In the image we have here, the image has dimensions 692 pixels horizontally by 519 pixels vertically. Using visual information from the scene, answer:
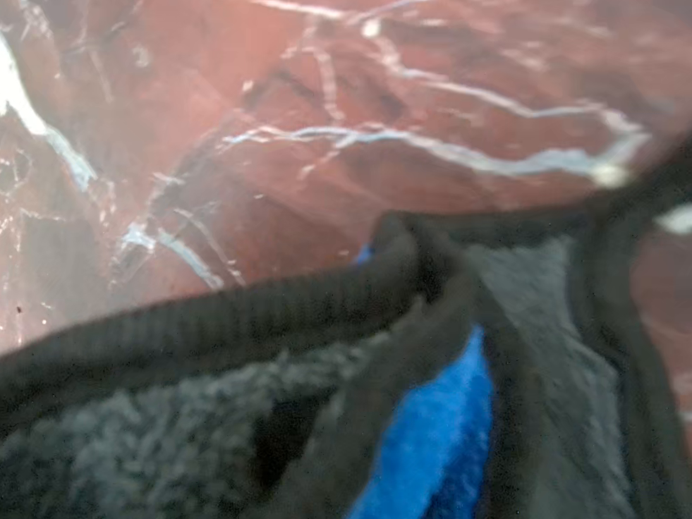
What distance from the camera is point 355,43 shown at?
0.113 m

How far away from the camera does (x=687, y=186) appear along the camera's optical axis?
96 millimetres

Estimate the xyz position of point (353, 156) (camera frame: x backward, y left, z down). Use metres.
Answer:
(-0.117, -0.001, -0.023)

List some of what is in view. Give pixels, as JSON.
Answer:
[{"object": "cloth", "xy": [127, 493]}]

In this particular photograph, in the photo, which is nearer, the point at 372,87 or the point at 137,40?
the point at 372,87

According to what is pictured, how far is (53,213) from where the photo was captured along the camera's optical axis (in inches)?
6.34

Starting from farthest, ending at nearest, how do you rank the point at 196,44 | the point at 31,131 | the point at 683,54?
the point at 31,131 → the point at 196,44 → the point at 683,54

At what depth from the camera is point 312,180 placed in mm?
122

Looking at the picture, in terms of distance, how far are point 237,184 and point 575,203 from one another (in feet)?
0.265

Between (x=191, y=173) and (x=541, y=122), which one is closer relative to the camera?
(x=541, y=122)

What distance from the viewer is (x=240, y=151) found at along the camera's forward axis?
128 millimetres

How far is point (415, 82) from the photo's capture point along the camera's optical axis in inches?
4.31

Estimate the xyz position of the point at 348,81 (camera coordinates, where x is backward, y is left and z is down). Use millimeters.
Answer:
(-115, 1, -38)

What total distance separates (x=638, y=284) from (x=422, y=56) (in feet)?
0.200

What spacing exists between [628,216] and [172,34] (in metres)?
0.117

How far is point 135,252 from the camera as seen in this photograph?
14.9 centimetres

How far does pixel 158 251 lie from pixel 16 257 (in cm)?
7.7

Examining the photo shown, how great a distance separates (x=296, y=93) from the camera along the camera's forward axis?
0.120 m
